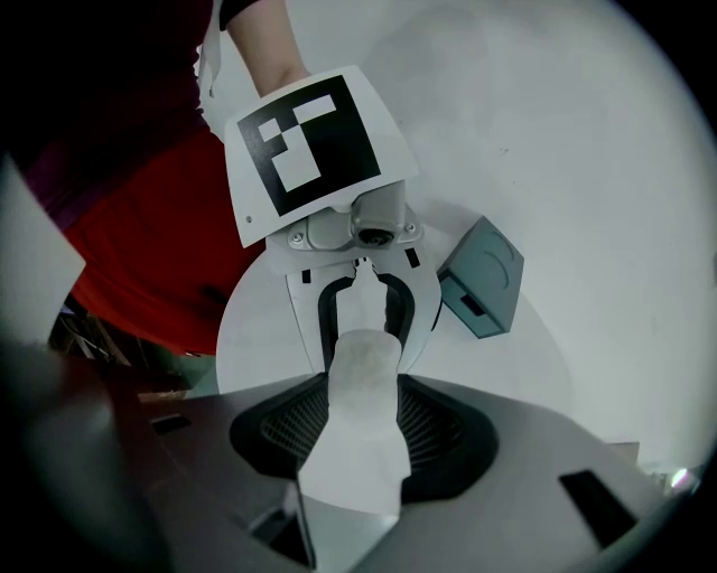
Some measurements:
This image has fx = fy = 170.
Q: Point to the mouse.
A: No mouse in this image
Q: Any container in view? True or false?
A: True
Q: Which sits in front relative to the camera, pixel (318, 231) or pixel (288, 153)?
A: Pixel (288, 153)
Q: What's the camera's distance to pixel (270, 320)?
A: 22.8 centimeters
